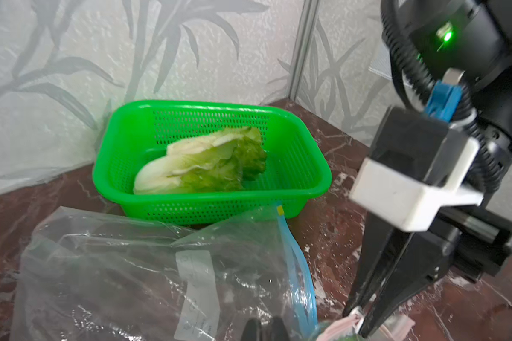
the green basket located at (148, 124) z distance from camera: 0.58m
